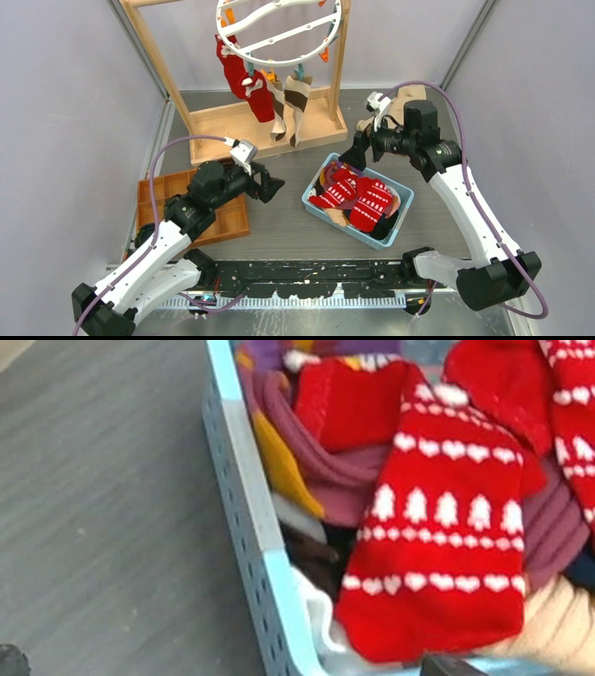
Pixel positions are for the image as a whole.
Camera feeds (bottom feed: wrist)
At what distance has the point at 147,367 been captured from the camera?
456 mm

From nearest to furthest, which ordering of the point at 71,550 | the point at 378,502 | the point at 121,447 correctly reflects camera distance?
the point at 378,502, the point at 71,550, the point at 121,447

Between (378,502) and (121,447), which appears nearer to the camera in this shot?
(378,502)

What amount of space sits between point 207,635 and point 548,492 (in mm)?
180

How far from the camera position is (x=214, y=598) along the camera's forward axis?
0.394m

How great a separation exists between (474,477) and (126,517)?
0.180 m

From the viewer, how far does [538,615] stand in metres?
0.323

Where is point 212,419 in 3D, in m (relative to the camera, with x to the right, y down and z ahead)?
(-0.048, -0.049, 0.423)

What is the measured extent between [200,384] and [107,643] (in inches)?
6.89

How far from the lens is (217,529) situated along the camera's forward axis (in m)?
0.415

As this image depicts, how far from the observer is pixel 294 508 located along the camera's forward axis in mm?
350

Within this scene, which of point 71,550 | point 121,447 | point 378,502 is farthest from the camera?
point 121,447

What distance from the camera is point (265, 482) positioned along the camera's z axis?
33.7cm

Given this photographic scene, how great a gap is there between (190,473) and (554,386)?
197 mm

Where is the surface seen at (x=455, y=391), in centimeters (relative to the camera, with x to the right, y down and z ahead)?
(7.7, -5.7, 38.8)

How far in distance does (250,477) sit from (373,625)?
8.4cm

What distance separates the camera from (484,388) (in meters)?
0.401

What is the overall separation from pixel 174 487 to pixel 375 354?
133mm

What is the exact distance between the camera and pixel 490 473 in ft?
1.165

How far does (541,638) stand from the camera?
0.318 m

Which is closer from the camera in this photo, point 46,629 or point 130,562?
point 46,629

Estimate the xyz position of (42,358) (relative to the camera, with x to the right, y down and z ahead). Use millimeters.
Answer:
(-149, -87, 438)
